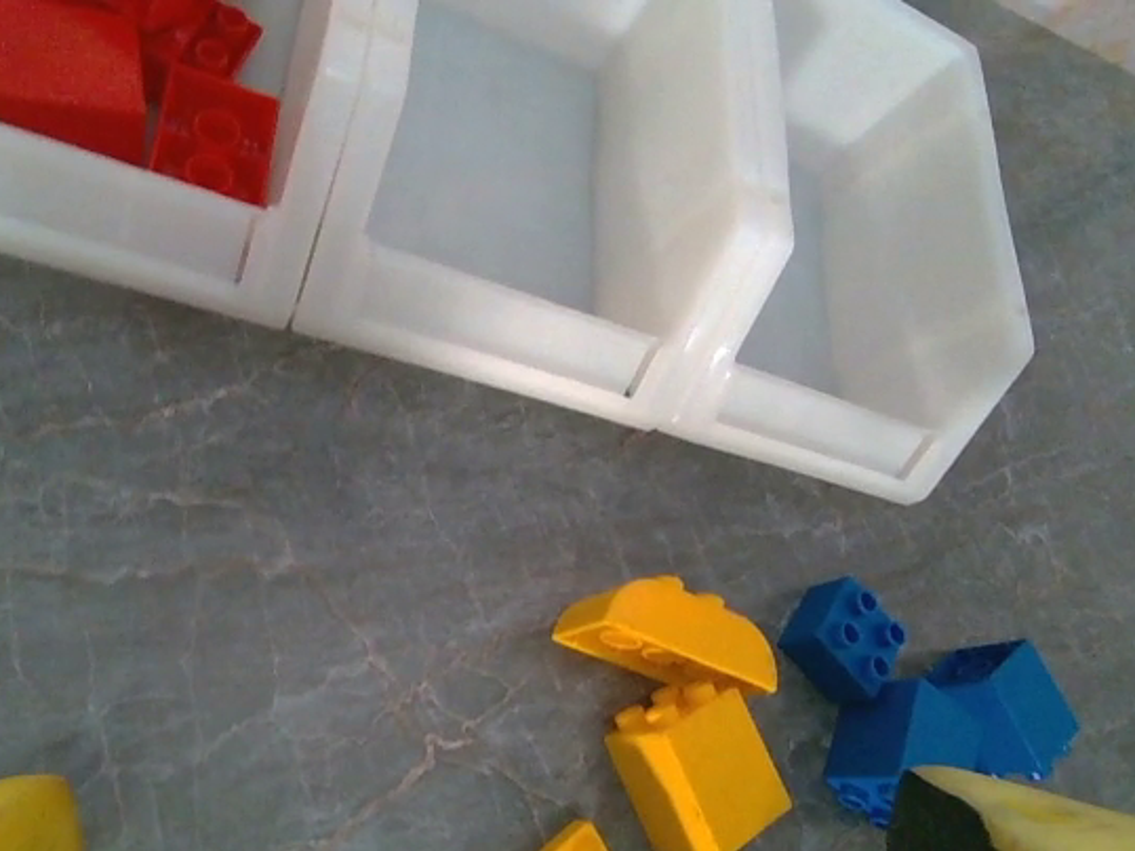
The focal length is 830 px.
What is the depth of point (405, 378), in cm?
26.7
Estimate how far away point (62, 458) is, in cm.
21.7
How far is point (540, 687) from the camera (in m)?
0.255
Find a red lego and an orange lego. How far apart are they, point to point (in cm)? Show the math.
Red lego: pixel (53, 68), depth ≈ 21.1 cm
Orange lego: pixel (649, 626), depth ≈ 23.9 cm
Offset in the image plane ≈ 21.7 cm
Depth offset = 23.9 − 21.1 = 2.8 cm
Total distance = √(offset in the image plane² + depth offset²) = √(21.7² + 2.8²) = 21.9 cm
